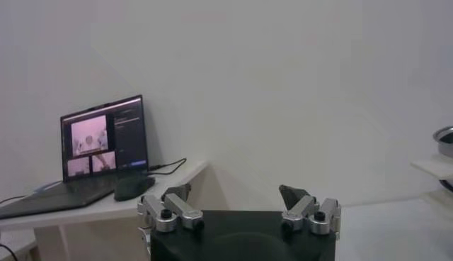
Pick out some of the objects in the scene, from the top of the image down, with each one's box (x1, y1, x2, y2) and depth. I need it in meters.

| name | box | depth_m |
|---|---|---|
| black laptop | [0, 96, 148, 219] | 0.773 |
| black computer mouse | [114, 175, 155, 201] | 0.483 |

